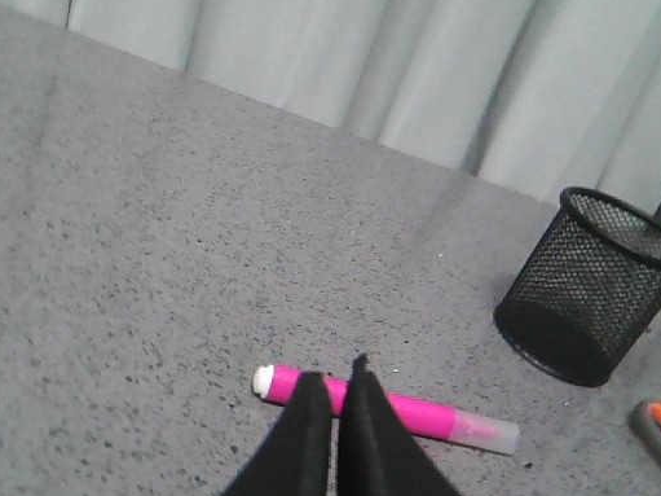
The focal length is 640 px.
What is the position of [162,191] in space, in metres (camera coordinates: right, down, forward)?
(-0.107, -0.036, 0.408)

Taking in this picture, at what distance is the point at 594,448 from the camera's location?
34.7cm

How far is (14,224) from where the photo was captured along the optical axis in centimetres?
32.8

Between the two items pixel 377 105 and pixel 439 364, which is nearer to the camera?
pixel 439 364

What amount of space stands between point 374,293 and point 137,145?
196mm

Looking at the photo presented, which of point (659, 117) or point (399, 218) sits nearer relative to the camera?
point (399, 218)

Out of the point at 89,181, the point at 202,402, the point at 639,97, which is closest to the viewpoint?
the point at 202,402

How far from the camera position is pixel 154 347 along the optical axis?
0.955ft

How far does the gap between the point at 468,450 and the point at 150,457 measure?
152 millimetres

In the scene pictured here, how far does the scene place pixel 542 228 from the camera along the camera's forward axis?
59.5 cm

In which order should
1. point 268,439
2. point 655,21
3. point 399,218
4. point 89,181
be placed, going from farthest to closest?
point 655,21, point 399,218, point 89,181, point 268,439

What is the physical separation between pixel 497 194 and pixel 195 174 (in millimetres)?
321

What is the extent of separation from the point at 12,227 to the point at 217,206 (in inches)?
5.02

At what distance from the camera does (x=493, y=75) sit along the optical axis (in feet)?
2.060

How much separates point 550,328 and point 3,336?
29.0 cm

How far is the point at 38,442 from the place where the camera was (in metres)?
0.234

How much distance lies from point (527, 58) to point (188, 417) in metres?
0.505

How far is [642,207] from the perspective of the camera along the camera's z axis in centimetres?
73.6

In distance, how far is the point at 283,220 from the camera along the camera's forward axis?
435mm

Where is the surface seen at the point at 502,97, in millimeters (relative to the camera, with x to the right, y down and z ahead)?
(176, -153, 648)

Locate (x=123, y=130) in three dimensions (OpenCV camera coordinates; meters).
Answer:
(-0.147, -0.084, 0.457)

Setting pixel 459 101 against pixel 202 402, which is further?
pixel 459 101

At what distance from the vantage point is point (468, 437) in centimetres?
30.9
